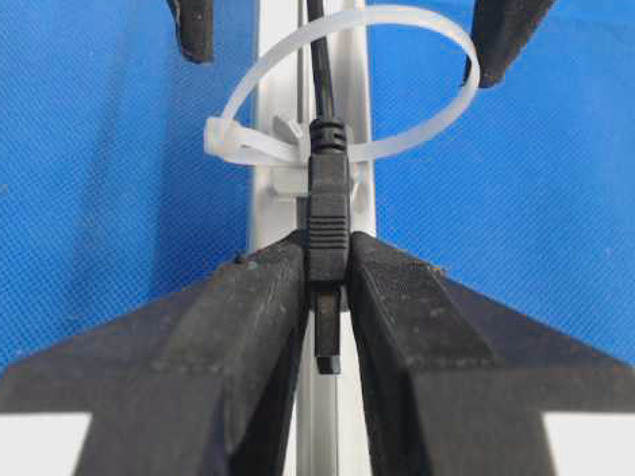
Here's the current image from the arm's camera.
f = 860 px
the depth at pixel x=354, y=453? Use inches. Around 6.4 inches.
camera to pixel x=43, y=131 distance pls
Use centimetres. It's 23.1 centimetres away.
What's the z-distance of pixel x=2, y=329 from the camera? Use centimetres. Approximately 20.0 centimetres.
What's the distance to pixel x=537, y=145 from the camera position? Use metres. 0.254 metres from the camera.
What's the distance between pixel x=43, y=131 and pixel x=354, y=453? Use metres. About 0.126 metres.
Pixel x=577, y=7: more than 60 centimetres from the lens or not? no
